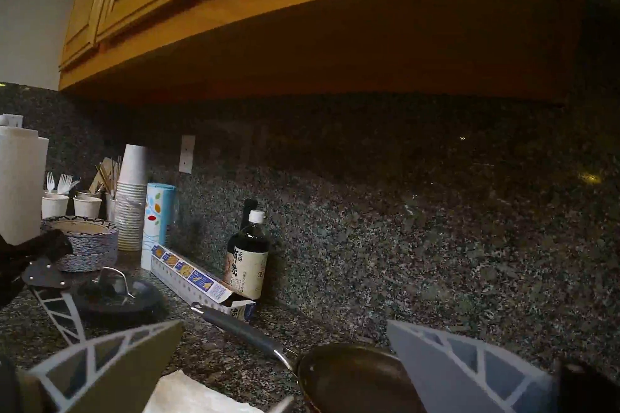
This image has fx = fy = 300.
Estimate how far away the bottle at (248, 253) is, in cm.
60.9
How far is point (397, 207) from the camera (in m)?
0.510
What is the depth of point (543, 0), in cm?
17.1
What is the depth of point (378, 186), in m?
0.531
